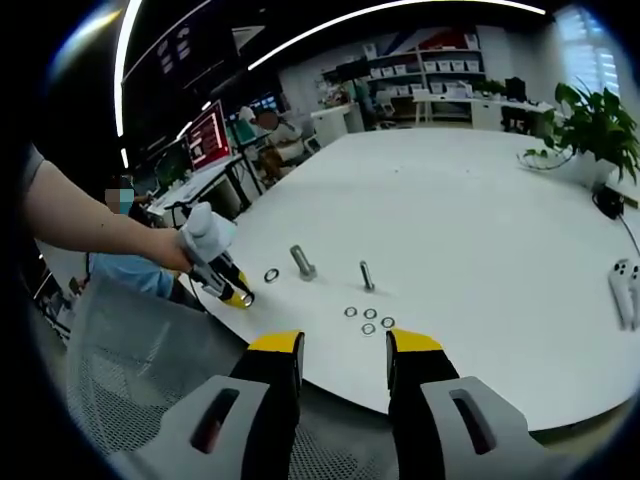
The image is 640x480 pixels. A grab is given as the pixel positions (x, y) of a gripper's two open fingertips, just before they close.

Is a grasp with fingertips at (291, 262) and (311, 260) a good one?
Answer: Yes

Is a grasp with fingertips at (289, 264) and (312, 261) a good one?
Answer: Yes

